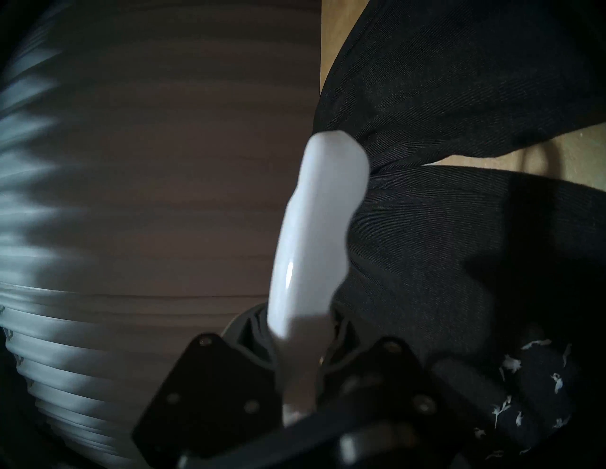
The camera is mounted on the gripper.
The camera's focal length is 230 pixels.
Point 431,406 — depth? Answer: 50 millimeters
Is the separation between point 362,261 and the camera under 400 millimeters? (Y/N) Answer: Y
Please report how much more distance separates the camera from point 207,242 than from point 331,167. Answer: 1006 millimeters
